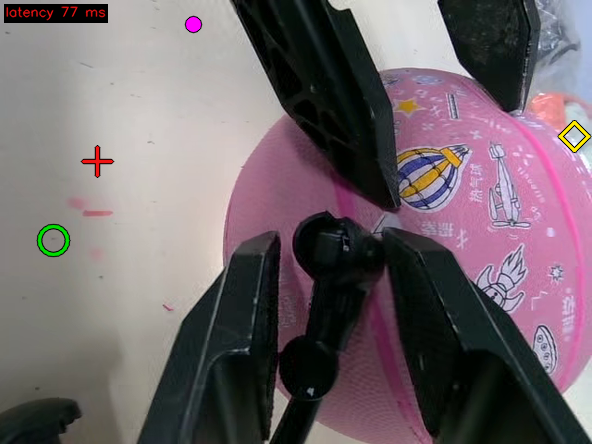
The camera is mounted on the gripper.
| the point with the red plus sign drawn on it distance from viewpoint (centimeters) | 22 |
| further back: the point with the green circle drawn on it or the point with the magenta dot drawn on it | point with the magenta dot drawn on it |
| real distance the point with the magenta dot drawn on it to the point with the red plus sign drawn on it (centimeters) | 15 |
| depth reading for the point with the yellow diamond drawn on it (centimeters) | 48 |
